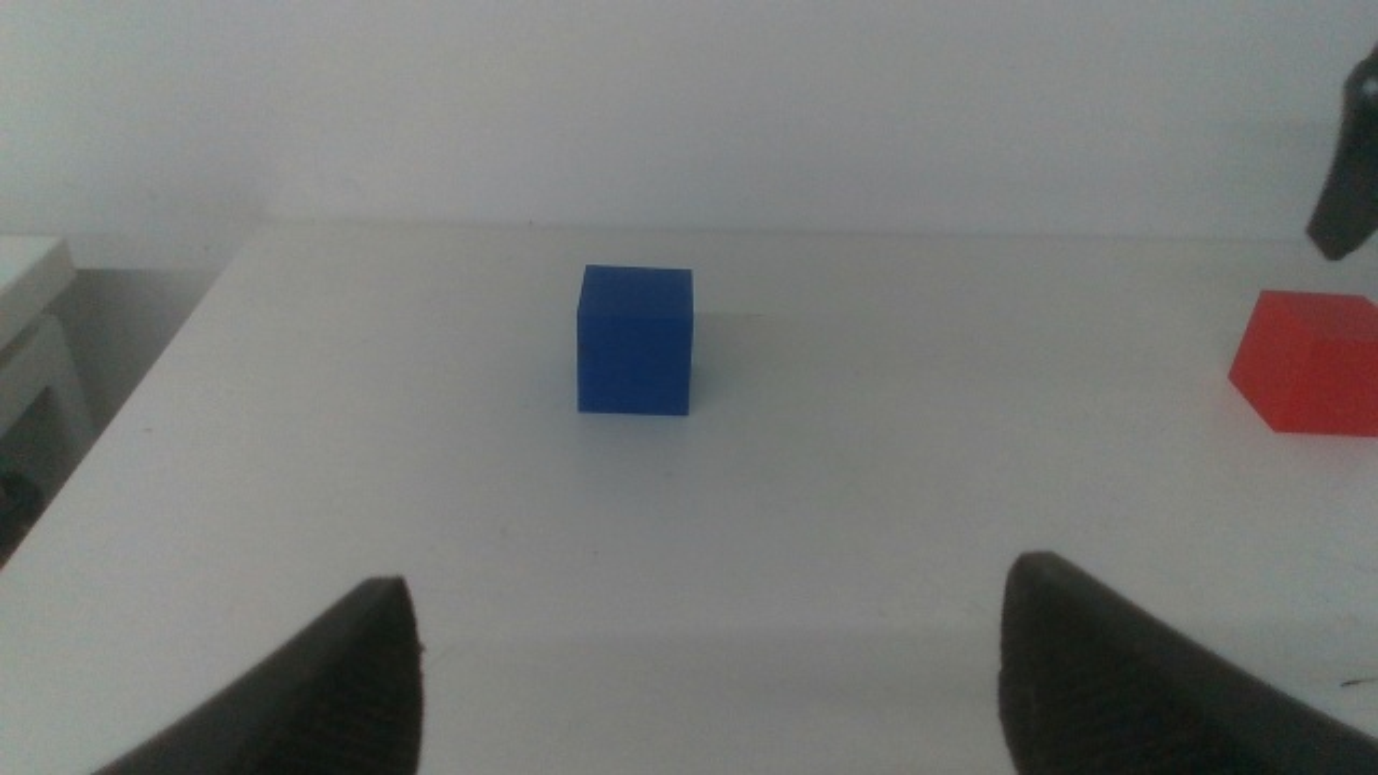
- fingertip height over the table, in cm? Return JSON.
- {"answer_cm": 15.1}
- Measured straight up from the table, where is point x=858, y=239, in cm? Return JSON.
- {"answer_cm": 0.0}
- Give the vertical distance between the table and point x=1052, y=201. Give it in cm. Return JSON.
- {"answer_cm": 2.9}
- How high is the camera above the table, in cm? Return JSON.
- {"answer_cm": 23.9}
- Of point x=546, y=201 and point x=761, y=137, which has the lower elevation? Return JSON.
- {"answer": "point x=546, y=201"}
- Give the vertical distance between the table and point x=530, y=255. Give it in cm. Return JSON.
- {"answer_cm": 0.0}
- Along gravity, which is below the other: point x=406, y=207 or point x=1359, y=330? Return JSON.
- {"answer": "point x=406, y=207"}
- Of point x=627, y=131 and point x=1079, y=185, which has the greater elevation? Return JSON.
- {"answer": "point x=627, y=131"}
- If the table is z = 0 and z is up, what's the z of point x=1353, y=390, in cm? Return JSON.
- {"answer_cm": 2.6}
